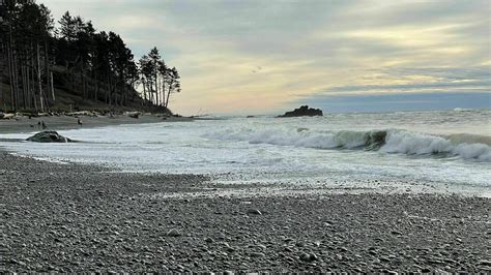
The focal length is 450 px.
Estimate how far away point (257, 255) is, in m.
4.16
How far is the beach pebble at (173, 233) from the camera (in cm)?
485.4
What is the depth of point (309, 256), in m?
4.08
